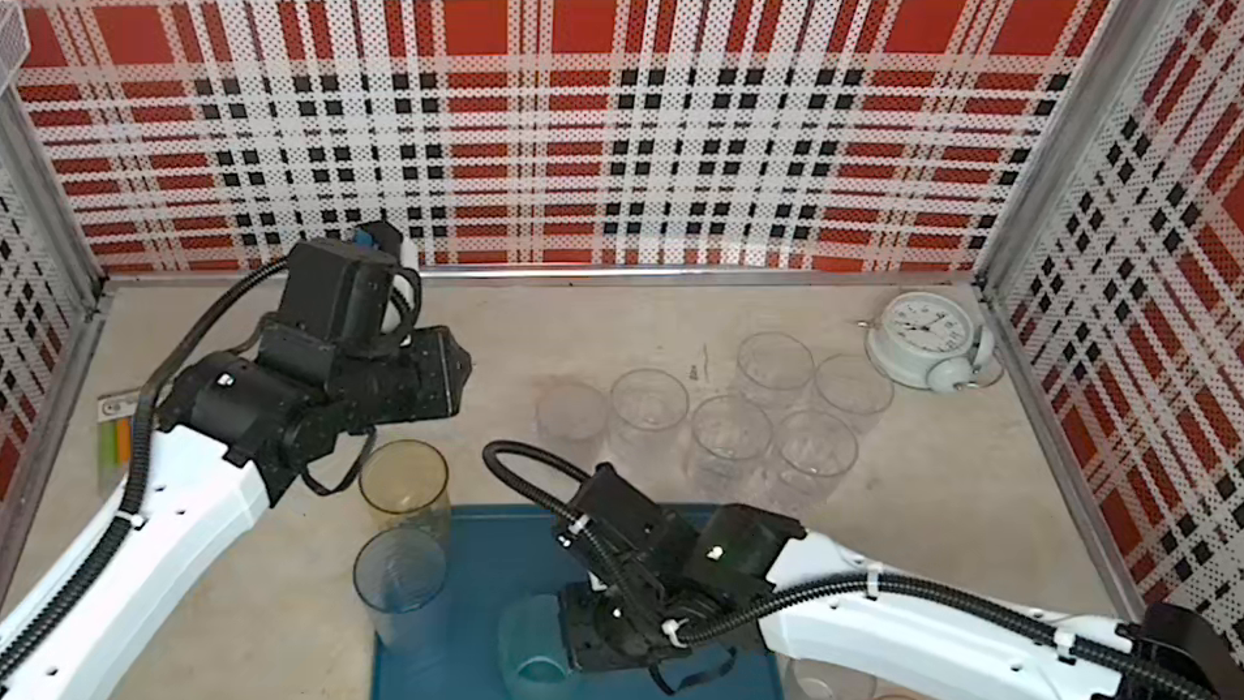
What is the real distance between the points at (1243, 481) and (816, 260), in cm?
53.3
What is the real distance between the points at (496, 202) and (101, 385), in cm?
52.8
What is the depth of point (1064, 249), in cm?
113.1
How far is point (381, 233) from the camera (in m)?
0.690
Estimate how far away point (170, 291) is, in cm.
126.5
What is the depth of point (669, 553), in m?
0.630
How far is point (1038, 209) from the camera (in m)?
1.144
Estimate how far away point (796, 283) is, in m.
1.264
